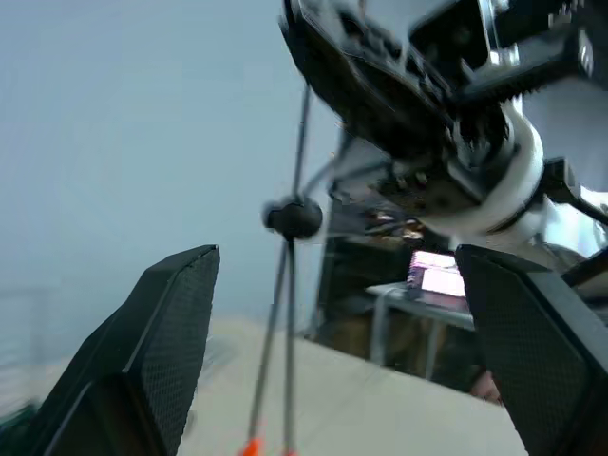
How far does the camera sit from point [506, 375]? Roughly is fine.
Roughly 8 cm.
How far does the camera sit from point [551, 202]? Roughly is fine.
Roughly 18 cm.
How far does the camera sit from point [332, 411]? Roughly is fine.
Roughly 54 cm.
How far does the camera sit from point [404, 64]? Roughly is fine.
Roughly 10 cm.
How far does the camera sit from point [513, 177]? Roughly is fine.
Roughly 14 cm.
How far does the camera sit from point [126, 313]? Roughly is fine.
Roughly 7 cm.
Is point [459, 47] in excess of 10 cm from the lens? True or false?
True
